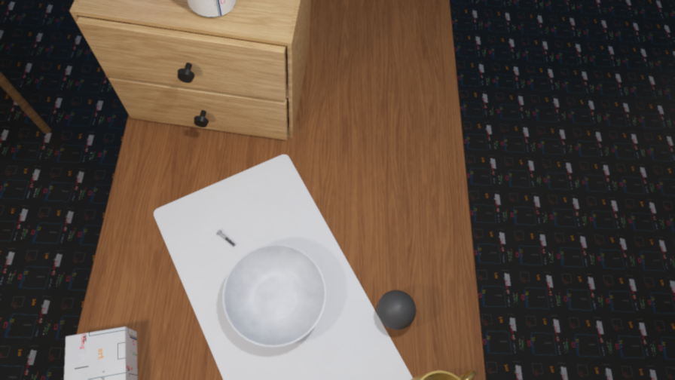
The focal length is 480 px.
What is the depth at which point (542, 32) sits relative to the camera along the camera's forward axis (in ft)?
7.211

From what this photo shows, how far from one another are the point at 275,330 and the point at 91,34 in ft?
1.835

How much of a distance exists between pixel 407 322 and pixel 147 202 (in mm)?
525

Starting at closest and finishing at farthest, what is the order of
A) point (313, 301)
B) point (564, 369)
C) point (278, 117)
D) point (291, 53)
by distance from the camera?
1. point (291, 53)
2. point (313, 301)
3. point (278, 117)
4. point (564, 369)

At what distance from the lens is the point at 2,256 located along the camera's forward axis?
5.257 feet

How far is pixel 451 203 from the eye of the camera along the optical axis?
95.9cm

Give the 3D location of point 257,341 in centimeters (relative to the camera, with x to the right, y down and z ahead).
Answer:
(-13.0, 24.7, 78.5)

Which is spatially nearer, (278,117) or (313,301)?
(313,301)

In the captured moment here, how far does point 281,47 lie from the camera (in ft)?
2.427

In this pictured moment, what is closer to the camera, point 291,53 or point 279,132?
point 291,53

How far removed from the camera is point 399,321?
79.9cm

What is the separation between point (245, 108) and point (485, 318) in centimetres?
116.8

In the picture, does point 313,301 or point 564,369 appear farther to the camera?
point 564,369

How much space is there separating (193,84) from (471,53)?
158.4cm

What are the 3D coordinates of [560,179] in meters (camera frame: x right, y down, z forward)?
(0.871, -0.040, 1.890)

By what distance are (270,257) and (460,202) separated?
1.281ft

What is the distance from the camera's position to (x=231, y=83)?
824 mm

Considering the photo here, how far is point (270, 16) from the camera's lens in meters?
0.752

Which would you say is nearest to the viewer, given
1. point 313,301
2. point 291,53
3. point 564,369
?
point 291,53

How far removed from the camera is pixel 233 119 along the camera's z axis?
3.052 ft

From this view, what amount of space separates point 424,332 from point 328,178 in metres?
0.341

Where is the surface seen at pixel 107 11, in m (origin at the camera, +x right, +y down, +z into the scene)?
(-0.348, -0.270, 0.731)

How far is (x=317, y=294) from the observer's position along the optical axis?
839 mm
